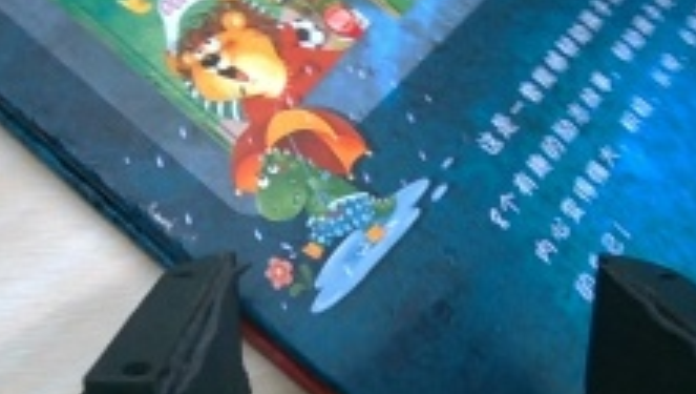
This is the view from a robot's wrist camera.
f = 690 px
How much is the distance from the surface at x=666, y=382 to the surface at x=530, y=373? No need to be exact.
About 3 centimeters, straight-line.
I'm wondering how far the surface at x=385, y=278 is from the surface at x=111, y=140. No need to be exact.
approx 5 centimeters
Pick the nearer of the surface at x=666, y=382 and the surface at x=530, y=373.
The surface at x=666, y=382 is closest.
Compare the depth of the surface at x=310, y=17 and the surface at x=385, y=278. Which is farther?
That's the surface at x=310, y=17.
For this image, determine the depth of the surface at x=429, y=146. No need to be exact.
Its depth is about 12 centimeters.
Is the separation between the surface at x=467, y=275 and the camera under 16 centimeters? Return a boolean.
true
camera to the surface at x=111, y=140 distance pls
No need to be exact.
It's about 10 centimeters away.
